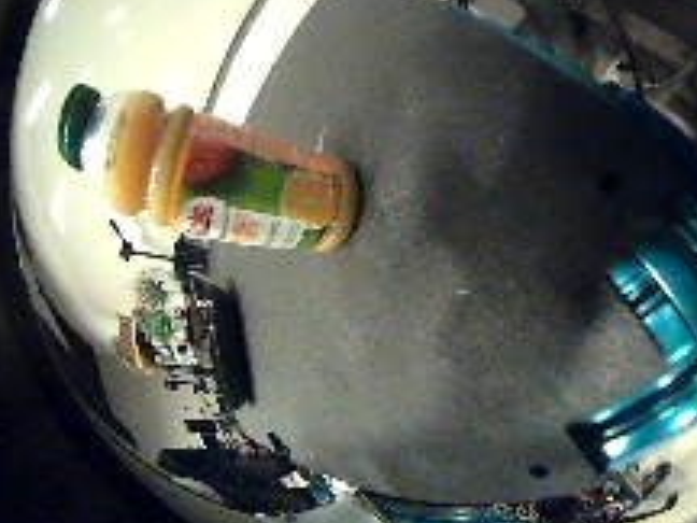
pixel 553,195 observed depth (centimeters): 6.6
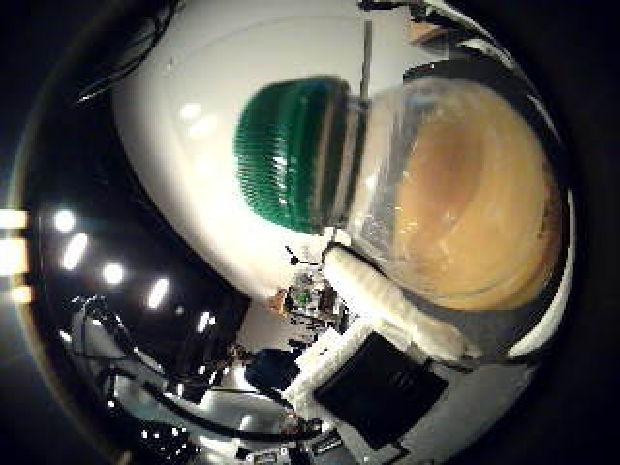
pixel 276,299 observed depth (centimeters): 264.5
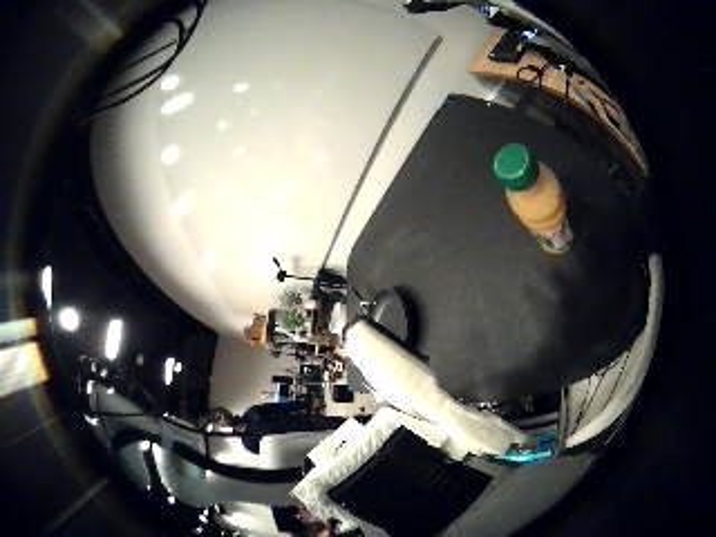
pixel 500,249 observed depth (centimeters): 26.2
